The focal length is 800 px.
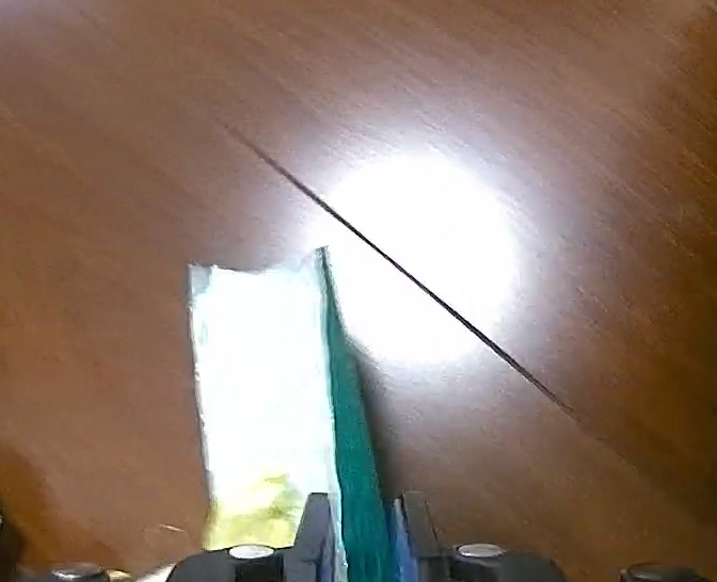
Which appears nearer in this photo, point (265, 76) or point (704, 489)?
point (704, 489)

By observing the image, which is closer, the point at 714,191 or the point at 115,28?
the point at 714,191

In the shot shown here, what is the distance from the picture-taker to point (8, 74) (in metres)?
0.272

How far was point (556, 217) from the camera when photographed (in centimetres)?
21.6

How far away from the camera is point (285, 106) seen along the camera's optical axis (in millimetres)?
246

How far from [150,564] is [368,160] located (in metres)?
0.131

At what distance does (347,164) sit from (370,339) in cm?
5.6

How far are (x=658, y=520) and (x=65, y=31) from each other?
257mm

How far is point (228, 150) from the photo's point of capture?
243mm

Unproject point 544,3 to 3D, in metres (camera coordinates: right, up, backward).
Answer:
(0.060, 0.094, -0.244)

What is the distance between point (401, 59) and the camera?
0.805 feet

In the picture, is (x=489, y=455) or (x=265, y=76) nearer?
(x=489, y=455)

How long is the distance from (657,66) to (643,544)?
14.3 cm

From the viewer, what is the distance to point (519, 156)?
22.6 centimetres

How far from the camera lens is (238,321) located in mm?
212

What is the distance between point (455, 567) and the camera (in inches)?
4.19

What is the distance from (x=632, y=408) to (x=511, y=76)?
10.8 cm

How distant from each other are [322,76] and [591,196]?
0.093 m

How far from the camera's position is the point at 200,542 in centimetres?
20.4

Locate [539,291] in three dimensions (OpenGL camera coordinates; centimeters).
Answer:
(4.8, 0.0, -20.8)

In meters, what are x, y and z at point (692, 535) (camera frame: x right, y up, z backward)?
(0.082, -0.059, -0.177)
